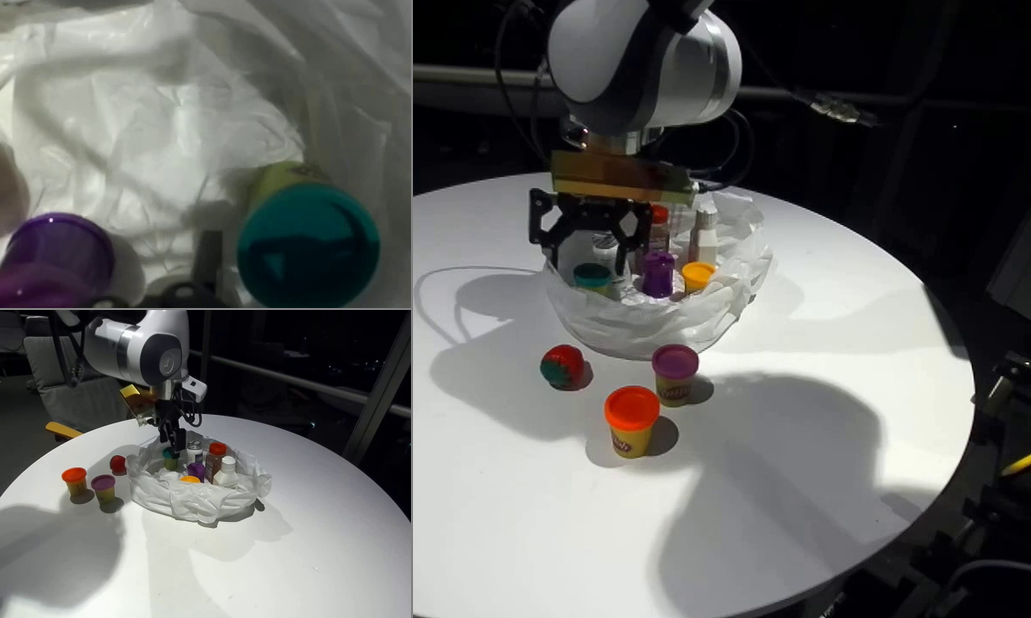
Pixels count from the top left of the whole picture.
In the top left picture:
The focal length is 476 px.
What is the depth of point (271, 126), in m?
0.206
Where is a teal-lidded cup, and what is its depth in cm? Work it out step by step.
Pixel: (309, 248)
Edge pixels: (241, 226), (379, 259)
Size in pixels = √((379 - 241)² + (259 - 226)²) = 142 px
True size ≈ 5.0 cm
Depth = focal length × true size / size in pixels = 476 × 5.0 / 142 = 16.8 cm
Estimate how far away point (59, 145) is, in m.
0.196
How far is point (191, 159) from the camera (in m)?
0.204
